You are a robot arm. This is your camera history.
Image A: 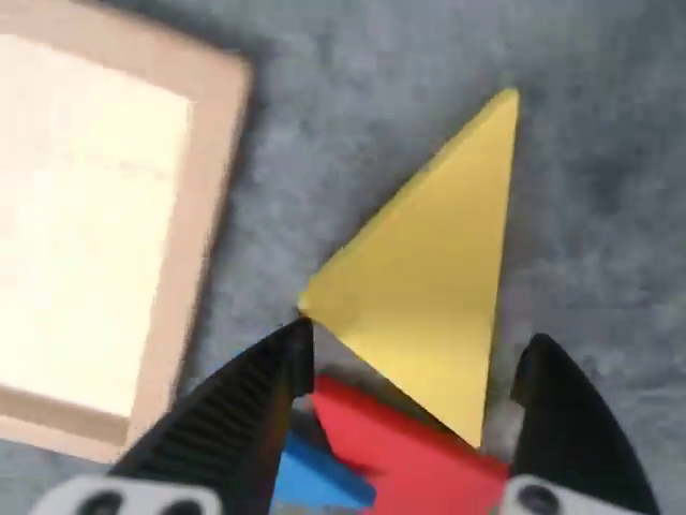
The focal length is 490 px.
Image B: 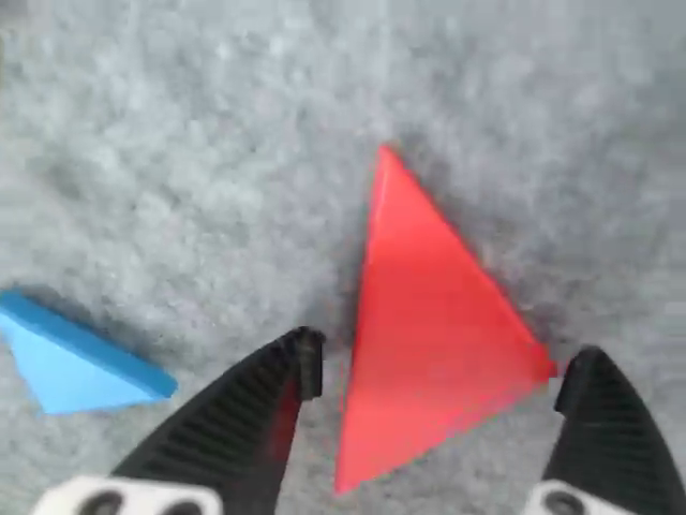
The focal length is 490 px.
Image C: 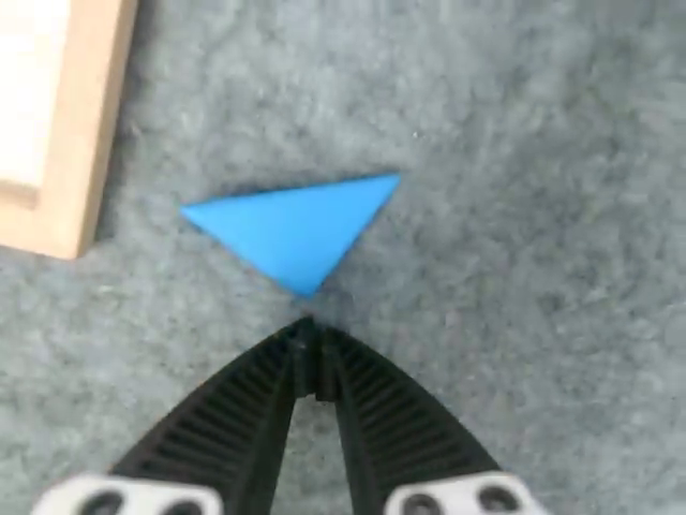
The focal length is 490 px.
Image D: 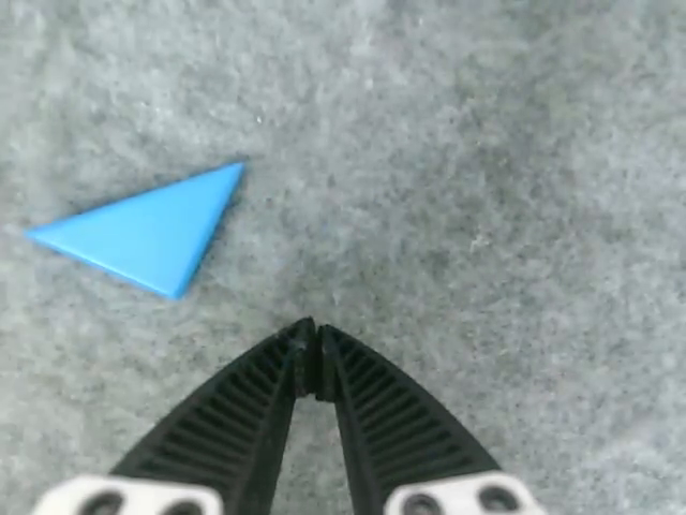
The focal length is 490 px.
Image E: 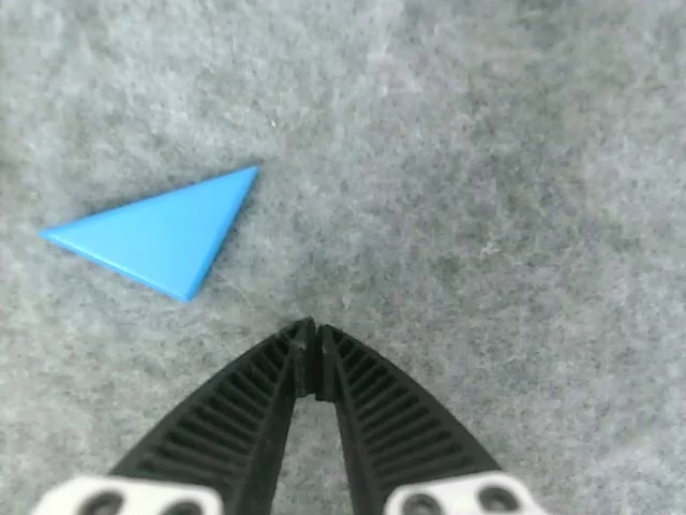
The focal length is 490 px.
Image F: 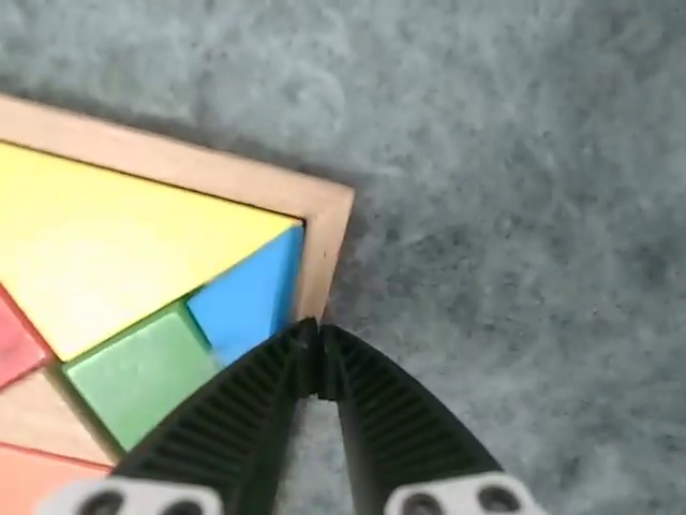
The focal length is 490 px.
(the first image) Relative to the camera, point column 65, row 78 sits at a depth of 0.102 metres.
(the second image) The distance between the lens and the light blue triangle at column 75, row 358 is 0.120 metres.
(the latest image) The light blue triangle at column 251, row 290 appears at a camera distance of 0.122 metres.
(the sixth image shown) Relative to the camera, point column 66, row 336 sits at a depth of 0.125 metres.
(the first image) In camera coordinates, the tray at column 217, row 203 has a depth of 0.111 metres.
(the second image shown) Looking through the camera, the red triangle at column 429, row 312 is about 0.111 metres away.
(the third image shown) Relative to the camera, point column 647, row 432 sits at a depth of 0.132 metres.
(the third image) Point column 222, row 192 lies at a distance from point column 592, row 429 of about 0.115 metres.
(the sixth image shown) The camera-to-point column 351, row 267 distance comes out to 0.129 metres.
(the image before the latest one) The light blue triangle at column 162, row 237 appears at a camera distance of 0.106 metres.
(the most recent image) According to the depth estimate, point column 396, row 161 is 0.121 metres from the camera.
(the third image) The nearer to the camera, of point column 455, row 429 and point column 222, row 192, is point column 455, row 429.
